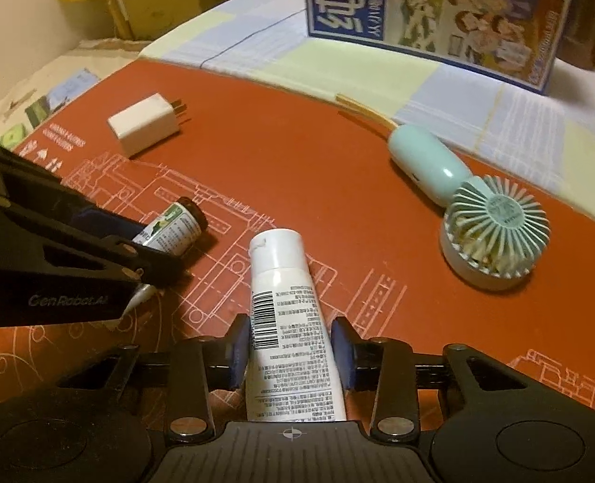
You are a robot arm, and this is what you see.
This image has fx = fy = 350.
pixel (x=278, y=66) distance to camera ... 13 in
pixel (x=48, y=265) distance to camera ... 3 in
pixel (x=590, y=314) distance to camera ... 6 in
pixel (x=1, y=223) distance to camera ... 3 in
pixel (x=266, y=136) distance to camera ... 10 in
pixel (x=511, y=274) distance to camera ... 6 in
